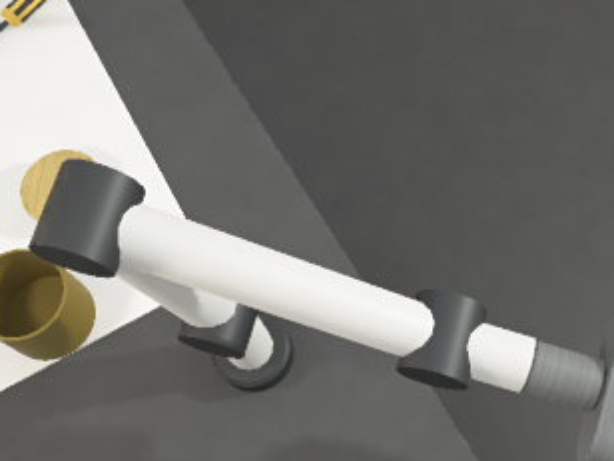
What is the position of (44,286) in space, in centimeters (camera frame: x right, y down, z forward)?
(-26.5, 5.8, 111.9)

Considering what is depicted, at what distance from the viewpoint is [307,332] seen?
1.07 meters

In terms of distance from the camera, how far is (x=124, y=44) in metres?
1.21

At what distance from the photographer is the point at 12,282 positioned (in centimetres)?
109.9

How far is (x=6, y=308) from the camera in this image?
1.11m

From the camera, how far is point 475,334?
793 millimetres

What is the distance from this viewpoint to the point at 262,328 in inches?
38.56

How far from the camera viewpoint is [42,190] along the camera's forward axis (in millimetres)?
1122

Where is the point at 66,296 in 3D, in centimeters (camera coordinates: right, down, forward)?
(-22.3, 6.3, 102.7)

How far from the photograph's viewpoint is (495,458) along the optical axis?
162.4 cm

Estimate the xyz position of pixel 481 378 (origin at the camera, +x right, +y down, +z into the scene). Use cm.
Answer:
(13.6, 11.6, 79.9)

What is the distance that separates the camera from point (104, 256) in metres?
0.72
